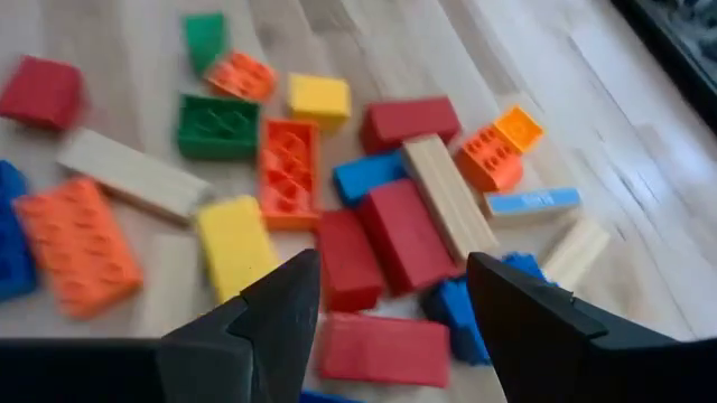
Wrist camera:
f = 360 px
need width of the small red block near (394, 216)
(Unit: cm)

4 centimeters

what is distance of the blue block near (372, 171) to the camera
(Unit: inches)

9 inches

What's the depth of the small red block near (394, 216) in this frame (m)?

0.20 meters

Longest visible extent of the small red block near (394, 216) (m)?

0.06 meters

